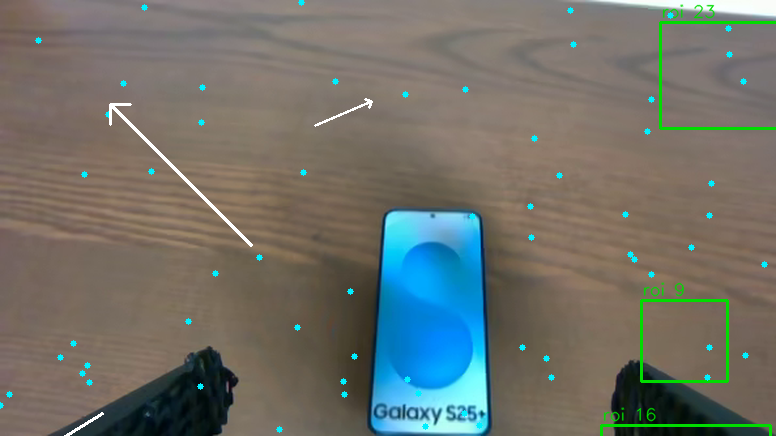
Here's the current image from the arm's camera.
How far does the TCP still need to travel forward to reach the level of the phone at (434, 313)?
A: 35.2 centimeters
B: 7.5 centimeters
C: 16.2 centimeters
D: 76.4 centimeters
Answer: C: 16.2 centimeters
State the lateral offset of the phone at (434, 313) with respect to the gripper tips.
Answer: Right: 0.9 centimeters.
